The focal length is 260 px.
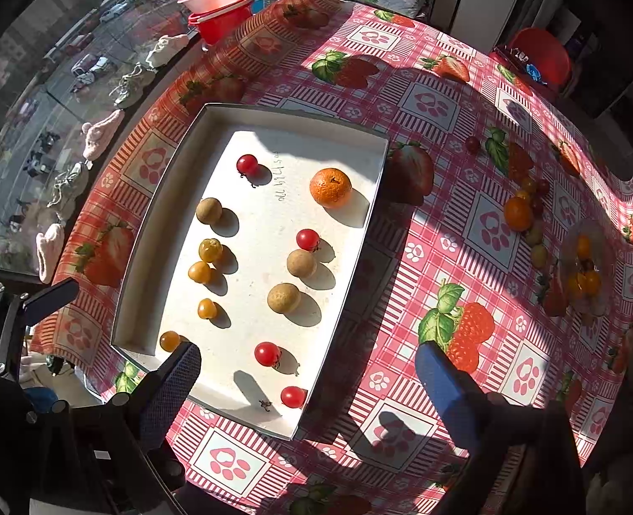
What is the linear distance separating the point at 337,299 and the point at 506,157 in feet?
0.949

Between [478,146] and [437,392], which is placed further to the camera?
[478,146]

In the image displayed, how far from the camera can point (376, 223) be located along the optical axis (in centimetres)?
24.2

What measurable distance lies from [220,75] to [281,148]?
0.163 metres

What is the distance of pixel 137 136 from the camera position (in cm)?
21.9

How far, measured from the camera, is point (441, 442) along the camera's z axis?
19.6 centimetres

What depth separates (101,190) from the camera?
207 mm

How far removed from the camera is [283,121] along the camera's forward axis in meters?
0.245

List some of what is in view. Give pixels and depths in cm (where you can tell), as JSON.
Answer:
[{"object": "clear container", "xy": [586, 269]}, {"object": "red chair", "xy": [540, 55]}, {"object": "strawberry-print cloth", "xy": [398, 278], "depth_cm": 23.1}]

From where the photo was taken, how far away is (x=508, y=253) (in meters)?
0.230

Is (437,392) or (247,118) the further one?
(247,118)

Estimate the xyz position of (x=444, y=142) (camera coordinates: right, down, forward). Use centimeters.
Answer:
(15.3, -13.8, 25.8)

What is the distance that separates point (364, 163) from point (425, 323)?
16.8 cm

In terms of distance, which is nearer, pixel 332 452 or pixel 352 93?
pixel 332 452

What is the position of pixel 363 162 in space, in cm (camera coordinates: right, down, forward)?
(4.9, -9.7, 24.9)

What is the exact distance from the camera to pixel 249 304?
22.8 centimetres

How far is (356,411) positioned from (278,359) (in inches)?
3.53

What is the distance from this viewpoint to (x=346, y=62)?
288 millimetres
